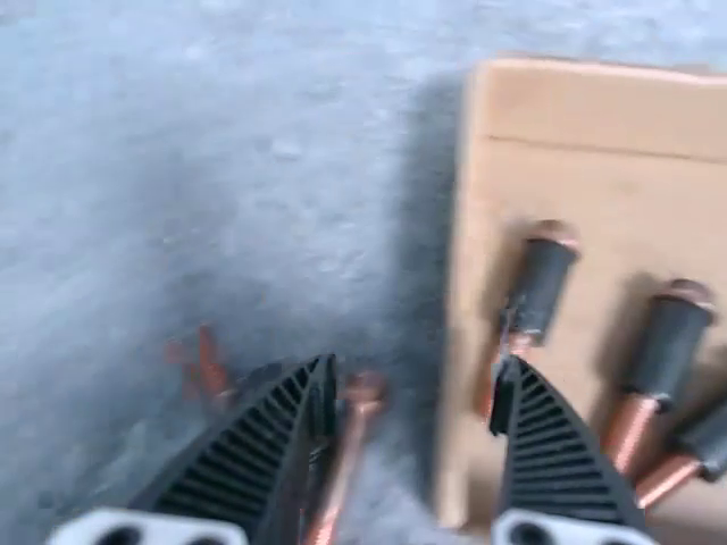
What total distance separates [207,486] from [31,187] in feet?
0.640

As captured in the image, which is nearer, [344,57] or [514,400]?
[514,400]

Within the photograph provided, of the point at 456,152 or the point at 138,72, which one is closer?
the point at 456,152

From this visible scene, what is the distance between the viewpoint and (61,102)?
0.235 metres

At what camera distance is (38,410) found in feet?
0.595

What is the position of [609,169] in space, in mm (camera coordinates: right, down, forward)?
(94, -42, 207)

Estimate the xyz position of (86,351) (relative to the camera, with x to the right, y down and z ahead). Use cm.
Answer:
(-10.6, 2.9, 18.9)

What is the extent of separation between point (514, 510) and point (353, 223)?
0.467ft

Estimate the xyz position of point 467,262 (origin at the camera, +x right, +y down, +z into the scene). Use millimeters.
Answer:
(27, -3, 152)

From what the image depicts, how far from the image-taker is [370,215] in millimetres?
206

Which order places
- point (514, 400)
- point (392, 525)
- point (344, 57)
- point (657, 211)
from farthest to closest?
point (344, 57) → point (657, 211) → point (392, 525) → point (514, 400)

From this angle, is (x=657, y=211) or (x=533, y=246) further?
(x=657, y=211)

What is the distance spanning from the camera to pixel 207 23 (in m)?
0.250

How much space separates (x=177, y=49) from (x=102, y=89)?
3.9cm

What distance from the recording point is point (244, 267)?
19.9cm

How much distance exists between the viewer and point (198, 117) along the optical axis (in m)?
0.228

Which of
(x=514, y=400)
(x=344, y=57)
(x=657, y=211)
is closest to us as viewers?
(x=514, y=400)

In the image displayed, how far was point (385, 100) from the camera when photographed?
0.227 m

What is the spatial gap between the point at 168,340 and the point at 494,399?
12.7cm

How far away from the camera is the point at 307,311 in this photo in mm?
191

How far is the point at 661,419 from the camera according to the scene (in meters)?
0.171

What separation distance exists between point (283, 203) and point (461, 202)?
0.268ft

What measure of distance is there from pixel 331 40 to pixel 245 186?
0.086 meters
